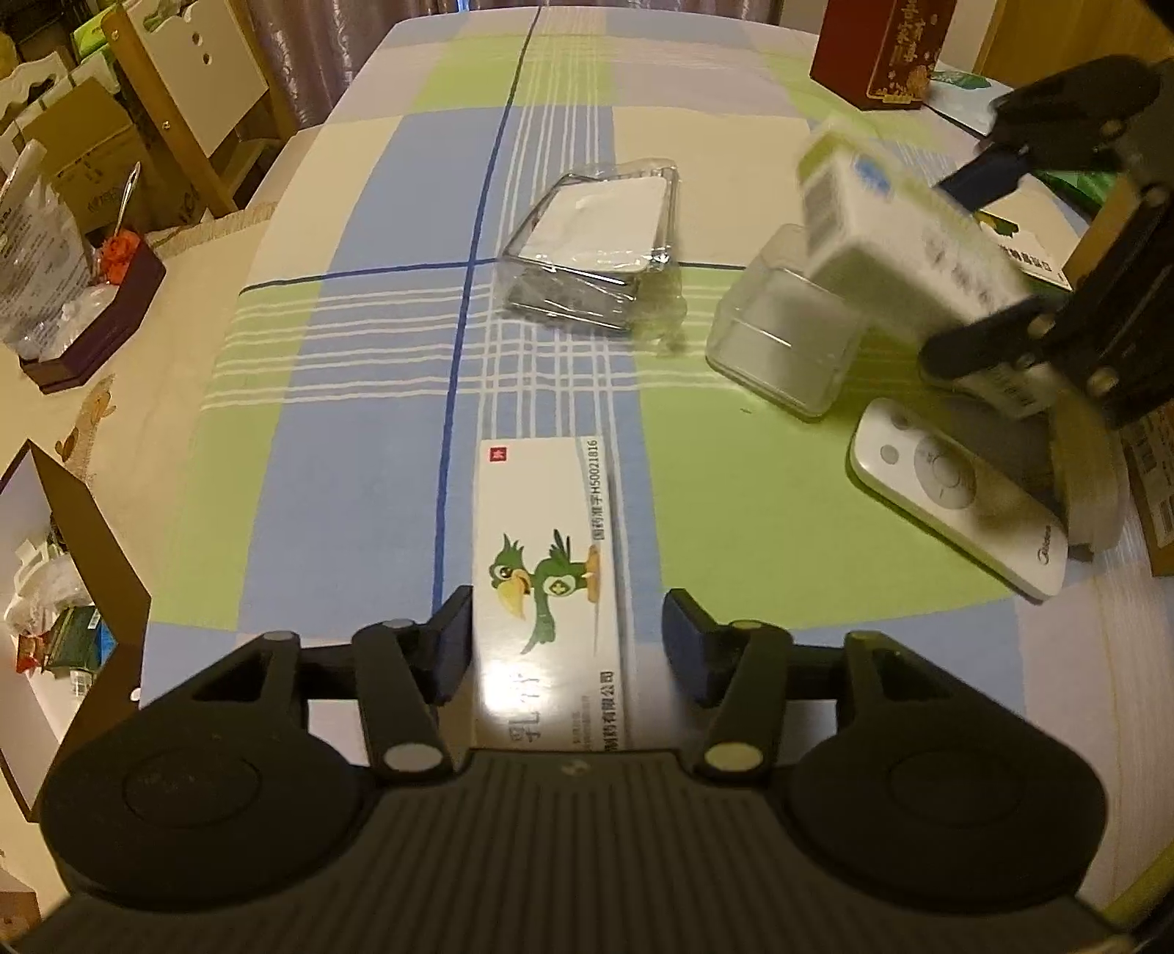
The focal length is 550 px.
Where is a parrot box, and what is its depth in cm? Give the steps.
Location: (544, 564)
Endpoints: (474, 595), (615, 594)
Apparent size = √((615 − 474)² + (595 − 594)²) = 141 px
Physical size ≈ 3.7 cm
Depth = focal length × physical size / apparent size = 550 × 3.7 / 141 = 14.4 cm
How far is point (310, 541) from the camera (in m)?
0.18
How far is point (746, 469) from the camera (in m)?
0.19
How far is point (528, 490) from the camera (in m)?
0.16
